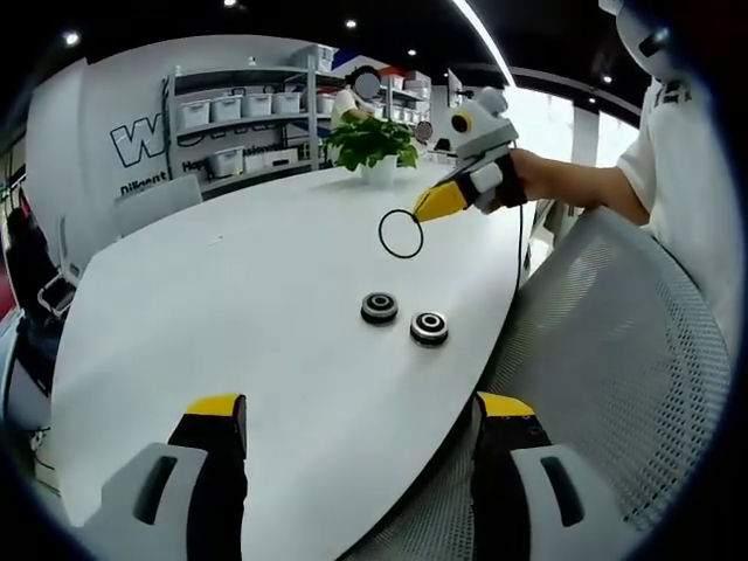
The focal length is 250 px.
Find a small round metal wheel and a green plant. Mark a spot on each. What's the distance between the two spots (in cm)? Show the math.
Small round metal wheel: at (380, 304), depth ≈ 28.4 cm
Green plant: at (365, 140), depth ≈ 80.0 cm
Gap in the image plane ≈ 54.9 cm
Depth gap = 80.0 - 28.4 = 51.6 cm
Total distance = √(gap in the image plane² + depth gap²) = √(54.9² + 51.6²) = 75.3 cm
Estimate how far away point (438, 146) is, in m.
1.896
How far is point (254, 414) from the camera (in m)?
0.182
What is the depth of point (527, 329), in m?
0.255
